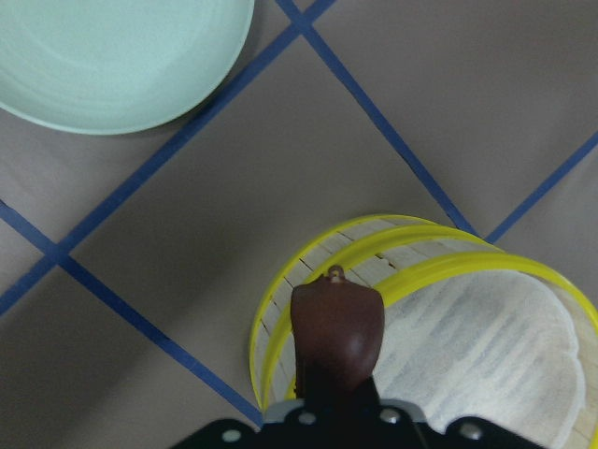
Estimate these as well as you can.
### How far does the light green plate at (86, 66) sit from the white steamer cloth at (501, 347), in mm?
320 millimetres.

